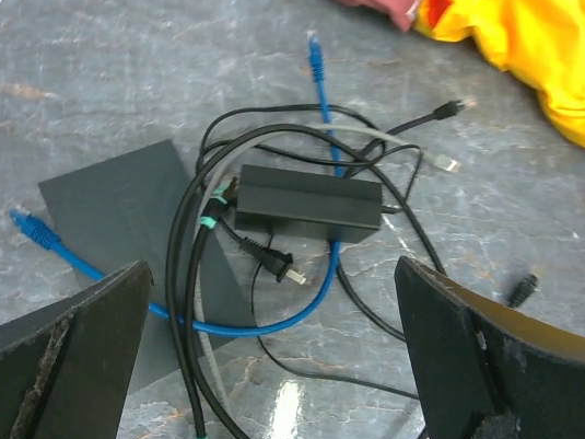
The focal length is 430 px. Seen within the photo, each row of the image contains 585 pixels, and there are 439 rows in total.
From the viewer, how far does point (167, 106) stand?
358 millimetres

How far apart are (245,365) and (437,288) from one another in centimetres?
24.4

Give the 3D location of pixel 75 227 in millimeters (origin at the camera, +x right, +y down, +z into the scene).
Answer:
(-158, 6, 306)

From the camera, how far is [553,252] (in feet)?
1.46

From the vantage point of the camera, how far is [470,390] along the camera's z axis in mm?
94

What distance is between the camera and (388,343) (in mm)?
368

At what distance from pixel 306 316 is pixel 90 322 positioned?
10.36 inches

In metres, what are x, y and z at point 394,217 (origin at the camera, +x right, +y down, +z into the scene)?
(0.093, -0.002, 0.398)

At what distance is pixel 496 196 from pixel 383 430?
0.25 m

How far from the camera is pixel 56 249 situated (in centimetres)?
29.8

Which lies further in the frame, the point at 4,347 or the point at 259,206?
the point at 259,206

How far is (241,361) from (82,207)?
16.6 centimetres

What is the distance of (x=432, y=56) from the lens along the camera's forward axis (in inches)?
18.05

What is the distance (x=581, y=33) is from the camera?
407mm

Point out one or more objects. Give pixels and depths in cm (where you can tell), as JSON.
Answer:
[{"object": "dark grey sheet", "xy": [124, 199], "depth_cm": 32.0}, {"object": "two-prong power plug", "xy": [277, 263], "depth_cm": 33.1}, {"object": "small black box", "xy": [306, 199], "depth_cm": 30.5}, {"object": "thin bright-blue cable", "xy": [252, 331]}]

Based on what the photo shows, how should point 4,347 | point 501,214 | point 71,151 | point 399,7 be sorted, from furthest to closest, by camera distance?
point 501,214 > point 399,7 > point 71,151 > point 4,347

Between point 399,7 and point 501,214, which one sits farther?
point 501,214

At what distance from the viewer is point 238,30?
0.40 m
